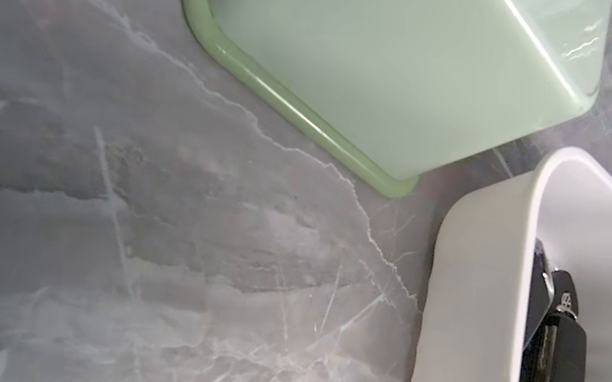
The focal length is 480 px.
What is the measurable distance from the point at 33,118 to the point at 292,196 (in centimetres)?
8.5

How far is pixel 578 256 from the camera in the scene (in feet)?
0.892

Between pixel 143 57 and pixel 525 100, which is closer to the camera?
pixel 525 100

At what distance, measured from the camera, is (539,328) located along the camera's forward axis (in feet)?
0.811

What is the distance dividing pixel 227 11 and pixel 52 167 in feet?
0.232

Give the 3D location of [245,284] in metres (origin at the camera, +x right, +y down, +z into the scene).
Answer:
(-0.021, 0.033, 0.180)

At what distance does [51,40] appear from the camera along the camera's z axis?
0.163m

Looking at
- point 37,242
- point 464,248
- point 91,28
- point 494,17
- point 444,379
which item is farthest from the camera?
point 464,248

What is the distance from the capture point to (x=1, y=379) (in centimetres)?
13.9

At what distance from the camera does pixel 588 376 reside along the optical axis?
0.896 ft

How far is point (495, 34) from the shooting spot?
0.434ft

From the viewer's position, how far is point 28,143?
154mm

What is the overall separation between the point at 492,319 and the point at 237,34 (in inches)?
5.37

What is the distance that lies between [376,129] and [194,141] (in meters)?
0.066

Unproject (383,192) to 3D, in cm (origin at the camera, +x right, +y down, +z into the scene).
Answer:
(3.7, 0.2, 22.3)

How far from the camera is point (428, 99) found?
160 millimetres

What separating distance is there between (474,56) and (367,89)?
4.0 centimetres

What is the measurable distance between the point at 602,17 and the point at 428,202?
10.9cm

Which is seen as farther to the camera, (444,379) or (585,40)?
(444,379)

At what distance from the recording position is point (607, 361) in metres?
0.268

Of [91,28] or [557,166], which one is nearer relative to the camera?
[91,28]

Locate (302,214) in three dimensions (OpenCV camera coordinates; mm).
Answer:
(0, 10, 198)

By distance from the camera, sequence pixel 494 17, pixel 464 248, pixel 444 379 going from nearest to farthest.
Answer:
pixel 494 17 → pixel 444 379 → pixel 464 248
